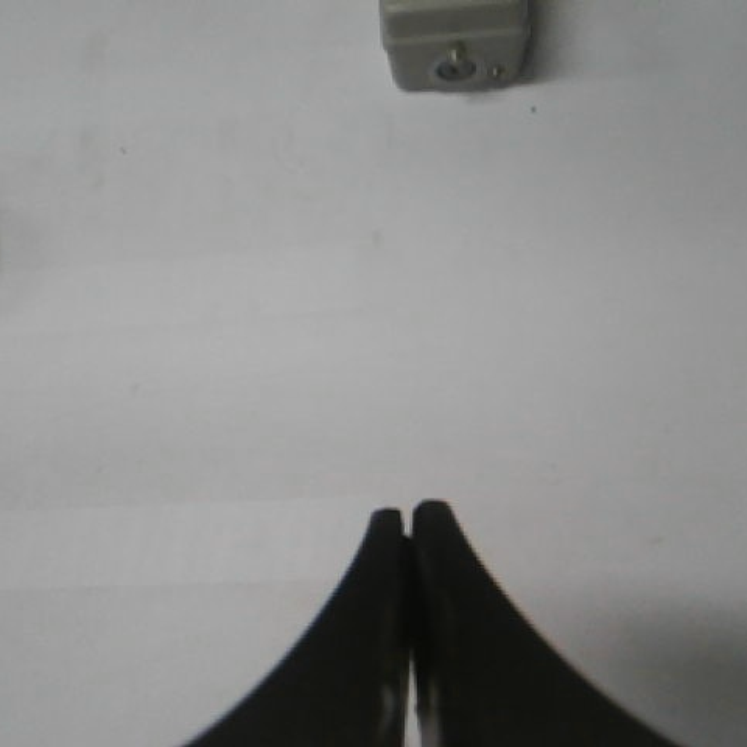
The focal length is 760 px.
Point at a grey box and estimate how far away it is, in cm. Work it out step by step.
Location: (445, 45)
Endpoints: (385, 45), (526, 45)
Size in the image = 526 - 385 = 141 px
Real size: about 5.8 cm
Depth = focal length * real size / size in the image = 760 * 5.8 / 141 = 31.3 cm
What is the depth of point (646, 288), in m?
0.307
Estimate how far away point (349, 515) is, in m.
0.292
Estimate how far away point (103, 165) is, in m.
0.347
